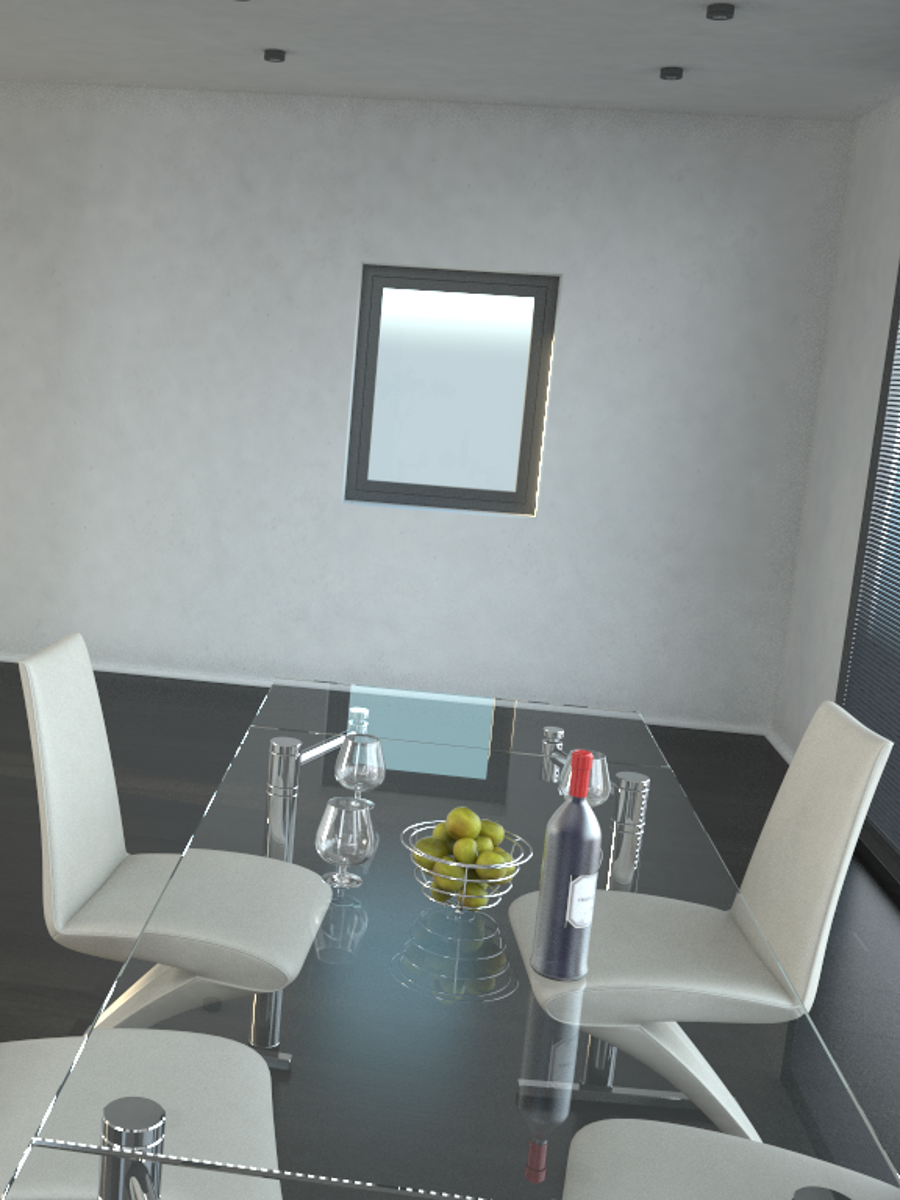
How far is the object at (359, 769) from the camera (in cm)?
264.7
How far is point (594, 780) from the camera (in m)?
2.595
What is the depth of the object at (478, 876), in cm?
217.7
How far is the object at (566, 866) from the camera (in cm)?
195.3
